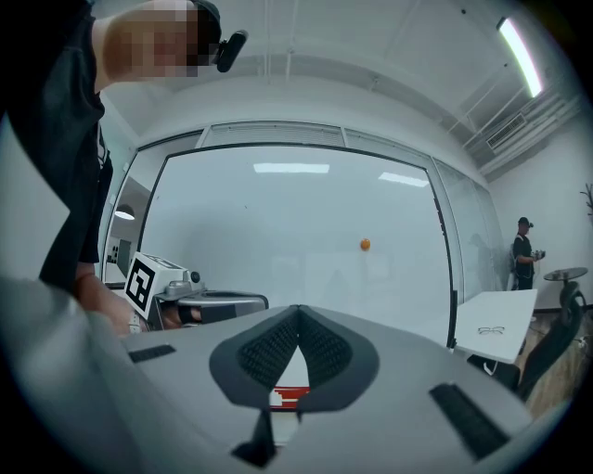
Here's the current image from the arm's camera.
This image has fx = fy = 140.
the spot at column 265, row 258 depth estimate (cm): 37
camera range to the spot at column 304, row 202 (cm): 41
straight-line distance the spot at column 304, row 202 to the spot at column 387, row 314 (cm): 43
the spot at column 171, row 186 vs the spot at column 345, row 123 nearer: spot at column 171, row 186
